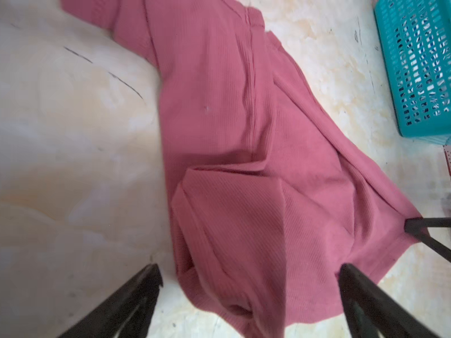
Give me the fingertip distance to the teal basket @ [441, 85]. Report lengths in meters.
About 0.41 m
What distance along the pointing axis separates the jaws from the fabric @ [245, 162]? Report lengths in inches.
About 3 in
